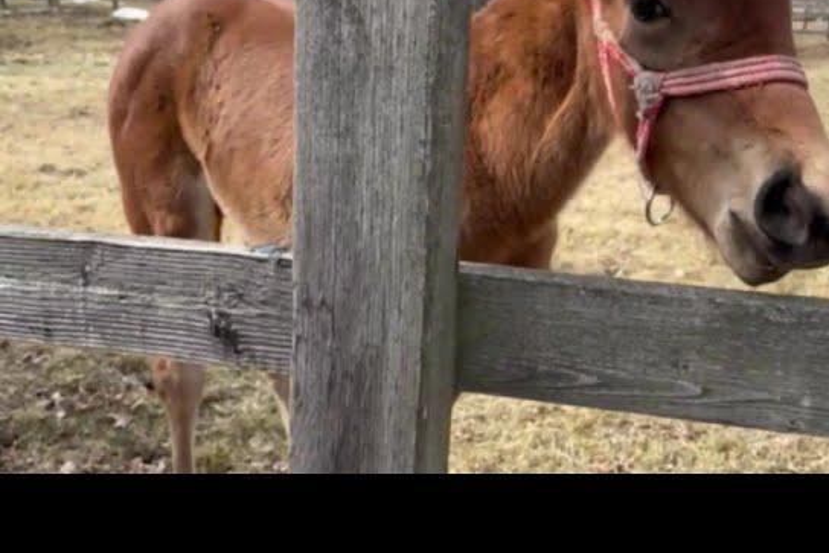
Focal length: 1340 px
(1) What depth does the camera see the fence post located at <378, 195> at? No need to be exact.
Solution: 116 cm
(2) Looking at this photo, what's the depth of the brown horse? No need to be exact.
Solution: 173 cm
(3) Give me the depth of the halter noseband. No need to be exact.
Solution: 144 cm
